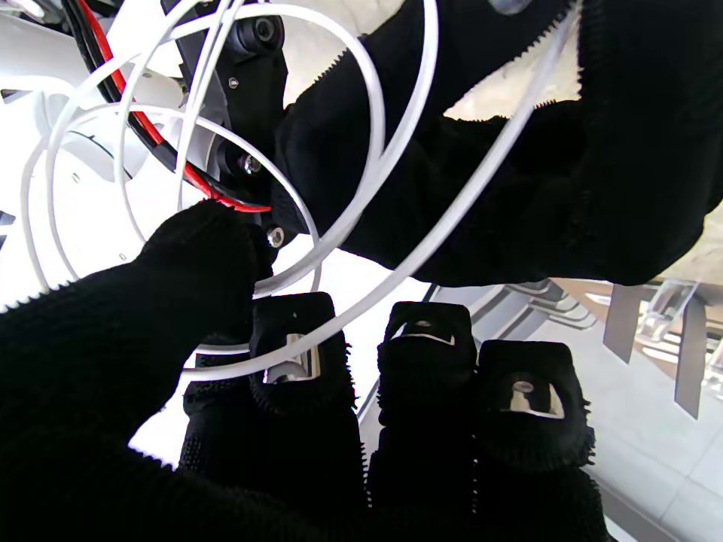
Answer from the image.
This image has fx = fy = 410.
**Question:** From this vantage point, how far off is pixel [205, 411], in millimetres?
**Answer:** It's 103 millimetres away.

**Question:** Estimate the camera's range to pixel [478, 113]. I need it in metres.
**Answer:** Looks like 0.405 metres.

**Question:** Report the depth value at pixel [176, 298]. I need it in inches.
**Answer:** Roughly 2.7 inches from the viewpoint.

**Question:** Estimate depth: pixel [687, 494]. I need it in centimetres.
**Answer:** The depth is 44.8 centimetres.

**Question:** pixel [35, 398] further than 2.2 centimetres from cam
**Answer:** Yep.

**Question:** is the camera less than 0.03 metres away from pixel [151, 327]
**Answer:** Nope.

